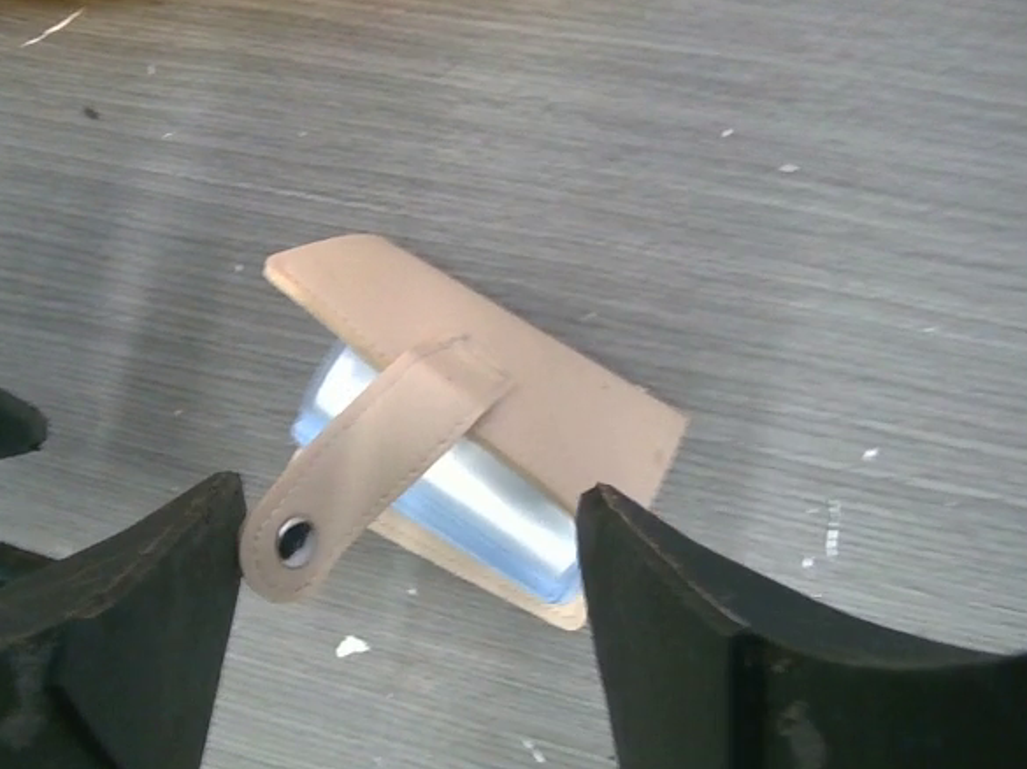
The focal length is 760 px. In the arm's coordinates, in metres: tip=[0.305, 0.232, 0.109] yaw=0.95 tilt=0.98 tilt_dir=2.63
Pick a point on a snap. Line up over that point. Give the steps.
Snap: pixel (295, 543)
Where the gripper would land: (449, 494)
Gap right in the picture ≈ -0.019 m
Gap up in the picture ≈ -0.008 m
Picture right, in the arm's axes = (cos(yaw), sin(yaw)) = (cos(0.95), sin(0.95)) = (0.582, 0.813)
Picture up, in the arm's axes = (-sin(yaw), cos(yaw)) = (-0.813, 0.582)
Move = gap right × picture right + gap up × picture up = -0.019 × (0.582, 0.813) + (-0.008) × (-0.813, 0.582) = (-0.005, -0.020) m
New position = tip + move = (0.305, 0.232) + (-0.005, -0.020) = (0.300, 0.212) m
Length of the move = √((-0.005)² + (-0.020)²) = 0.021 m
Lined up already (within 0.02 m)? 0.021 ≥ 0.02, so no
